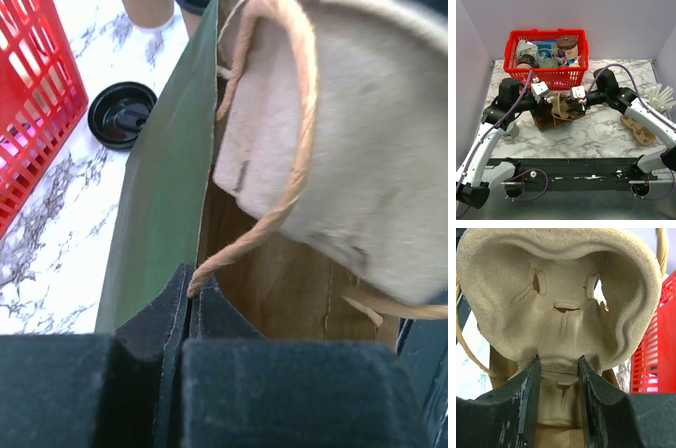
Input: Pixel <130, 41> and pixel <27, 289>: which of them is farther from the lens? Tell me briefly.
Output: Pixel <130, 41> is deeper.
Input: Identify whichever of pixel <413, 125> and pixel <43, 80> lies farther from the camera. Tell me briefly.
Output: Pixel <43, 80> is the farther one.
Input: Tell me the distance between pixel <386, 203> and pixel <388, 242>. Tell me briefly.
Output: 0.012 metres or so.
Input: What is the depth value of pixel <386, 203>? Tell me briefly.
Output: I'd say 0.090 metres.
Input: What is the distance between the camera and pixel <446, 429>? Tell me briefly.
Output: The depth is 0.374 metres.
